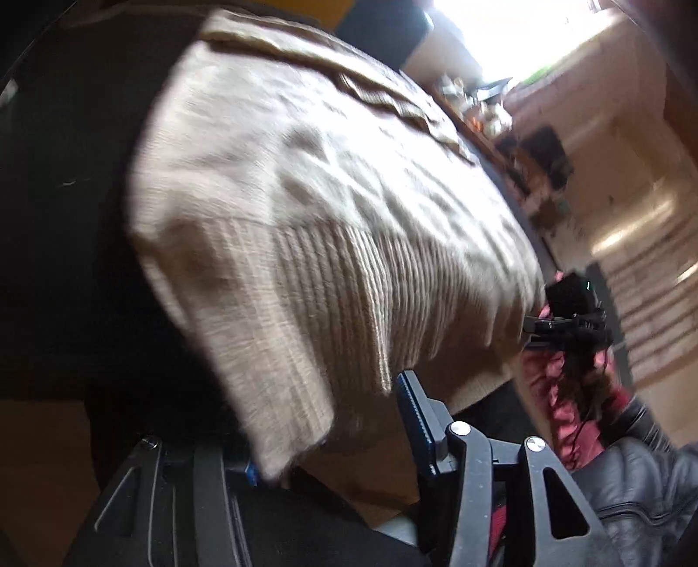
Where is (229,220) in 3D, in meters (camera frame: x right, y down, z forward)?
(-0.036, -0.026, 0.077)

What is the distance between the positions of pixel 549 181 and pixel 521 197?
2.631ft

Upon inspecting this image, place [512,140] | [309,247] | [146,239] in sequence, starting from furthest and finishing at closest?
[512,140] > [309,247] > [146,239]

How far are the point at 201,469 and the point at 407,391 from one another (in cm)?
8.2

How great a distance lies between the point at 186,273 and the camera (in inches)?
2.83

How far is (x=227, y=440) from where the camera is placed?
2.92 inches

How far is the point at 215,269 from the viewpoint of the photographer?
7.5 centimetres

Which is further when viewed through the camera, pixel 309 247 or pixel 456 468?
pixel 309 247

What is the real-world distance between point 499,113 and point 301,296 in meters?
1.951

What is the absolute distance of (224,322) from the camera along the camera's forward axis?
77 millimetres

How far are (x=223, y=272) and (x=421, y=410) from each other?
8.3cm

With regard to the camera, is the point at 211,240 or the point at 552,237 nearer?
the point at 211,240

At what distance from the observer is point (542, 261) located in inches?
25.26

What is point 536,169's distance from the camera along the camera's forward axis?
5.756 ft

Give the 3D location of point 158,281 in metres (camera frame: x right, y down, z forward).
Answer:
(-0.058, -0.007, 0.070)

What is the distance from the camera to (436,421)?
8.4cm

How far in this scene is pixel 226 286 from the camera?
0.252ft
